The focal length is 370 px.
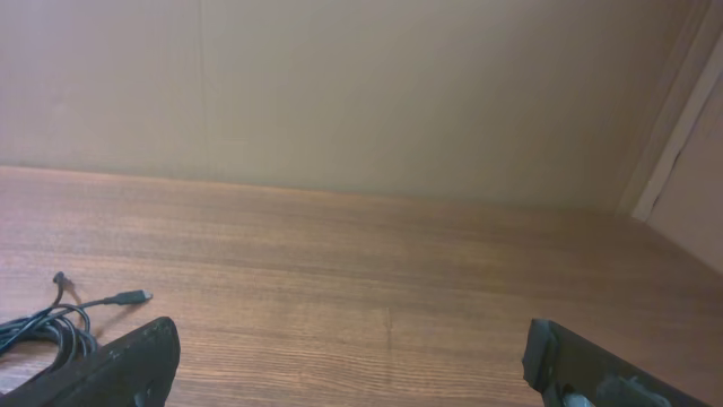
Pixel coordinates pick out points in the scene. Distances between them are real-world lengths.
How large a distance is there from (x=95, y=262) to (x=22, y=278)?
0.202ft

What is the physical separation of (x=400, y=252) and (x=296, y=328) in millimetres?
184

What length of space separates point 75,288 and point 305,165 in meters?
0.364

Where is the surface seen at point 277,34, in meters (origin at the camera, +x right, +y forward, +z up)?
(-0.120, 0.544, 0.250)

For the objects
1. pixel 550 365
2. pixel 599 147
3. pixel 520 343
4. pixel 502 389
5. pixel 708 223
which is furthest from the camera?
pixel 599 147

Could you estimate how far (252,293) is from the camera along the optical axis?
15.04 inches

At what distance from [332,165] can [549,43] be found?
0.388 m

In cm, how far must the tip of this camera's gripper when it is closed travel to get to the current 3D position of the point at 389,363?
24.7

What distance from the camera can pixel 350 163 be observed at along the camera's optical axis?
633 mm

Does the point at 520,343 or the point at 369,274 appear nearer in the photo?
the point at 520,343

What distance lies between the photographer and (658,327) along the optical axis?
39.1 centimetres

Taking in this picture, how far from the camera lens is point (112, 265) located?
0.401m

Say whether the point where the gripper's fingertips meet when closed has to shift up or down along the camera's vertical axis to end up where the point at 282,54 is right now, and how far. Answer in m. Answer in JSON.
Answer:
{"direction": "up", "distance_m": 0.260}

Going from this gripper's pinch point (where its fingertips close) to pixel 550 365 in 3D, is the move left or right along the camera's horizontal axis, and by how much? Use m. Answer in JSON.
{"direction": "right", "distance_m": 0.046}

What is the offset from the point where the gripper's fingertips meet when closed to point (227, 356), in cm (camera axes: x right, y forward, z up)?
(-11.0, 21.3, -9.5)

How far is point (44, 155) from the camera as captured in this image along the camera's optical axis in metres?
0.618

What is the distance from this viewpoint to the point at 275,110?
0.592 meters

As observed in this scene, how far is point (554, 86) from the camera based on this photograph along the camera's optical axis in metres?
0.580

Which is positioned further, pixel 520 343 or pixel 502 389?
pixel 520 343

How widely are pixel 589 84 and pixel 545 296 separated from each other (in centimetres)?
36.9

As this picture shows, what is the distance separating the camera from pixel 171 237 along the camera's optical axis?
46.0cm

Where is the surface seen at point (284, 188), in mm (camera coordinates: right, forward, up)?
(-126, 628, 24)

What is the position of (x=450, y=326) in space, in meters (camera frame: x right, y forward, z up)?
(0.092, 0.365, -0.123)

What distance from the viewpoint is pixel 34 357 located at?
0.950 feet

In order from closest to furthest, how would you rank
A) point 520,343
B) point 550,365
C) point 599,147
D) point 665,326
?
1. point 550,365
2. point 520,343
3. point 665,326
4. point 599,147

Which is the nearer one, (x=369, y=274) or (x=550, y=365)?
(x=550, y=365)

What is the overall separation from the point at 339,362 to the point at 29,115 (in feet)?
2.129
